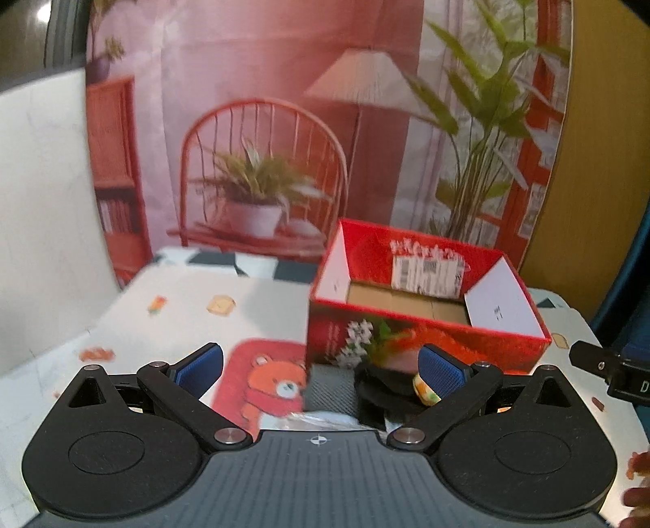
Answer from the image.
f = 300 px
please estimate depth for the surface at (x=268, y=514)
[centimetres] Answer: 3.8 cm
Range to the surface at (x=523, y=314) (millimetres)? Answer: 357 mm
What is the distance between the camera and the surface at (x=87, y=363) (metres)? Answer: 0.341 m
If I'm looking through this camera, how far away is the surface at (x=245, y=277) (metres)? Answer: 0.566 m
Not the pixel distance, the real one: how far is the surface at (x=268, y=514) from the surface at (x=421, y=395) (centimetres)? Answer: 28.1 cm
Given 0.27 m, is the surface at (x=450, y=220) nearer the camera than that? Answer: no
